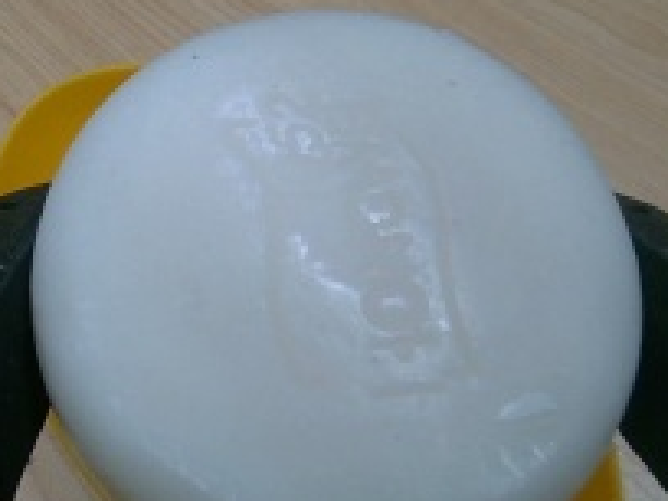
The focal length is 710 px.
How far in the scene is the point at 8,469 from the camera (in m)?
0.073

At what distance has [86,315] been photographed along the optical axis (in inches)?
2.78

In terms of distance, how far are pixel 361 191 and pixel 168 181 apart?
20mm

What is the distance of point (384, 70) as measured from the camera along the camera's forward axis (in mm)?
81

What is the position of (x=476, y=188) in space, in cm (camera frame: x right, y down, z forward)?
(1.5, -0.7, 7.7)

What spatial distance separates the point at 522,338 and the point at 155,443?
0.037m

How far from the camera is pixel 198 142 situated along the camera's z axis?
0.248ft

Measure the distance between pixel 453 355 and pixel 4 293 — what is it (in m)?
0.046

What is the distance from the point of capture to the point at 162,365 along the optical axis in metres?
0.069

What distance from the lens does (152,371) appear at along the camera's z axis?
0.225 feet

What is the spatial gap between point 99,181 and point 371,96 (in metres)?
0.031

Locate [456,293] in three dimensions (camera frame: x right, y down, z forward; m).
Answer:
(0.012, 0.004, 0.073)

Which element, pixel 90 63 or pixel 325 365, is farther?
pixel 90 63

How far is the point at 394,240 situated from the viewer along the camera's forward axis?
74mm

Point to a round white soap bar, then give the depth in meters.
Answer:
(332, 289), 0.071 meters

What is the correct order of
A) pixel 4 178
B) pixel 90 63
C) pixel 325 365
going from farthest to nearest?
pixel 90 63
pixel 4 178
pixel 325 365

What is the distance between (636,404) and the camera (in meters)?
0.089

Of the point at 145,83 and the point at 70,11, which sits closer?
the point at 145,83
